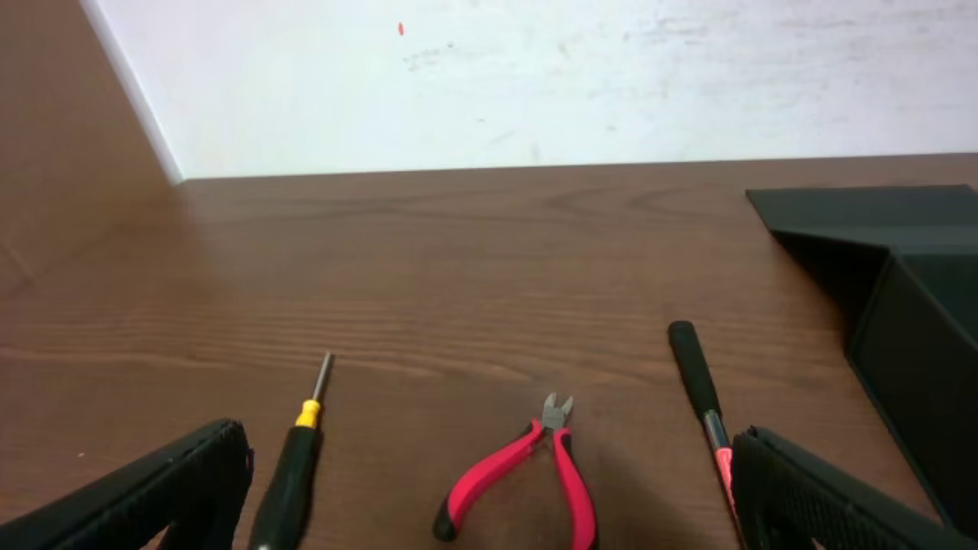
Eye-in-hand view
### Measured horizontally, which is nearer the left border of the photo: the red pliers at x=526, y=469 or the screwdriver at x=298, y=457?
The screwdriver.

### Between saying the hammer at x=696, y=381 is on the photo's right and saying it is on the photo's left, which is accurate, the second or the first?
The first.

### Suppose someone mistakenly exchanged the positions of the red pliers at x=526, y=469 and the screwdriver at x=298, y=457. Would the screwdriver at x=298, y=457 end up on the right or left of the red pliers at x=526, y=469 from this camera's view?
Right.

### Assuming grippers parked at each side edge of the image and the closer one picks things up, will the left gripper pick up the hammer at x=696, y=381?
No.

